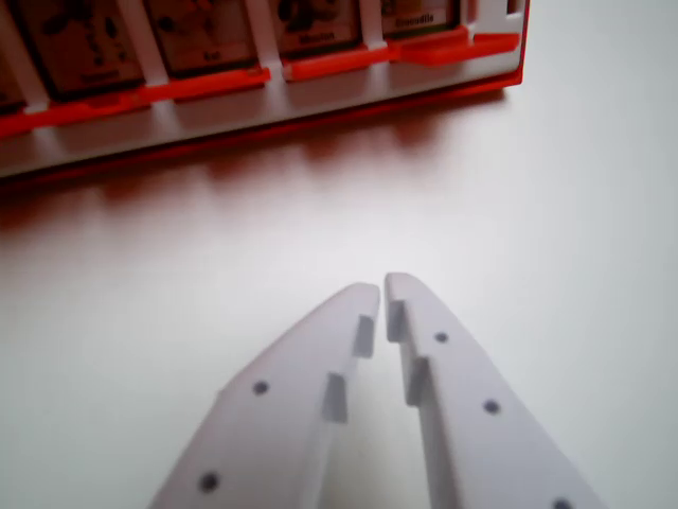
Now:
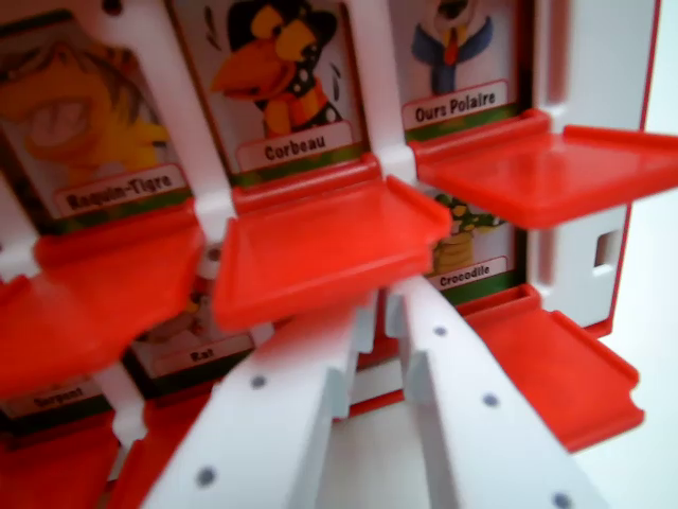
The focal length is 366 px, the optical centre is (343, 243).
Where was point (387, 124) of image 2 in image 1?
out of view
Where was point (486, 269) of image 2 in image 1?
[431, 18]
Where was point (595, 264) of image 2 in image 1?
[508, 11]
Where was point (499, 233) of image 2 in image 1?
out of view
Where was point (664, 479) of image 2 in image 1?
[551, 191]
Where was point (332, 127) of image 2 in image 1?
out of view
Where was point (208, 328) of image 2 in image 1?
[215, 25]
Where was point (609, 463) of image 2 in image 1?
[510, 178]
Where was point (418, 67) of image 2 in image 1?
out of view
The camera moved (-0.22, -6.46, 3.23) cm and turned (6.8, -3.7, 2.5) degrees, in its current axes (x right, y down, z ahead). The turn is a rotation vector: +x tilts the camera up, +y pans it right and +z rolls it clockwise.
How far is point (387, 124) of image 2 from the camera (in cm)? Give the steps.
Same point in image 1: out of view, so can't triangulate
Depth ≈ 6.4 cm
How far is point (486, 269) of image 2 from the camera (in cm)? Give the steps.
Same point in image 1: (431, 18)
Lens distortion: small
Without the rotation = (431, 18) rotated by (-6.8, 3.7, -2.5) degrees = (441, 67)
Shift in y = 67 - 269 = -202 px
Pixels from centre = 67 - 243 = -176 px
Depth = (focal length × move down - pixels from centre × move ahead) / shift = (366 × (-6.46) - (-176) × 3.23) / (-202) = (-2364.36 - (-568.48)) / (-202) = -1795.88 / (-202) = 8.9 cm
